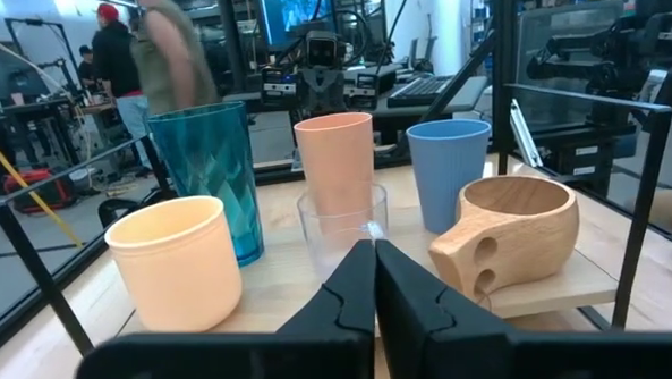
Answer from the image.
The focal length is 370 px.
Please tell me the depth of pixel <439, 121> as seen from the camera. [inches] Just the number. 16.0
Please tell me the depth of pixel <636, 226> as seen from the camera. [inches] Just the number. 9.7
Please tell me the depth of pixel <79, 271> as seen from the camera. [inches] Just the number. 20.2
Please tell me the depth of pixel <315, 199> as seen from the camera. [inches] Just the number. 14.5
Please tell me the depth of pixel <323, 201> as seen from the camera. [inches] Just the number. 14.4
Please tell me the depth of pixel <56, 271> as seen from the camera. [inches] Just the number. 19.3
